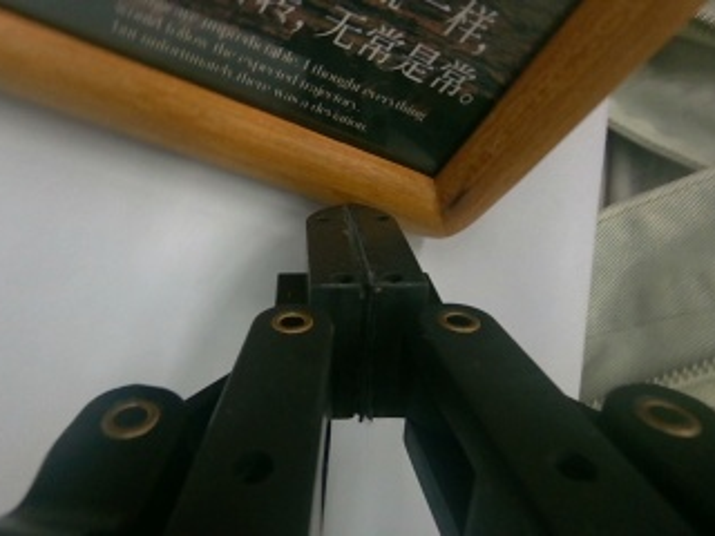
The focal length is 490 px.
Tell me: the spot at <242, 367> or the pale sleeve at <700, 257>, which is nearer the camera?
the spot at <242, 367>
The spot at <503, 108> — depth, in centimetres?
9.9 cm from the camera.
Please compare the spot at <532, 224> and the spot at <41, 224> and say which is nearer to the camera.
I'd say the spot at <41, 224>.
The spot at <588, 126> is less than 20 cm from camera, true?
yes
Find the distance between the spot at <173, 36> and the camera. Use centimetres.
Depth: 9.0 cm.
Estimate the distance between the camera and the spot at <159, 190>. Use centimetres.
Looks like 10.0 cm.
